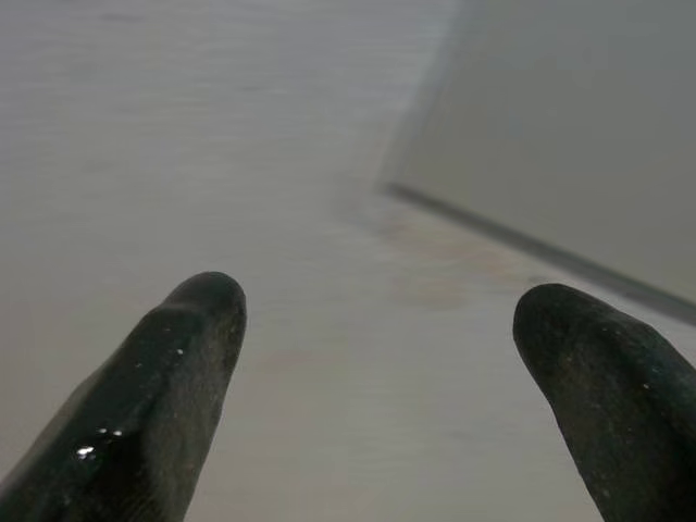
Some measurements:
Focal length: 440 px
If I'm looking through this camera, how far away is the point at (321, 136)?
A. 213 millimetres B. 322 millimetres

A

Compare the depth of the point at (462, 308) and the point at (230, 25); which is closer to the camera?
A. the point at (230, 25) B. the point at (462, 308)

A

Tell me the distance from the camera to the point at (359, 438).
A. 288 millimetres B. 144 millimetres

A

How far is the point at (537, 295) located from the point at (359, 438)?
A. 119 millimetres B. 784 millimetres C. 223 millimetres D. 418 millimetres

C

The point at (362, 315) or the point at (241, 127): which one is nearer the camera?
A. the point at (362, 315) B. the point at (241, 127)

B

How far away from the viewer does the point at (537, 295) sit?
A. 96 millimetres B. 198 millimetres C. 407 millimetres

A

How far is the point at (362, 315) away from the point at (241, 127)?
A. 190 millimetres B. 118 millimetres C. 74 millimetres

B

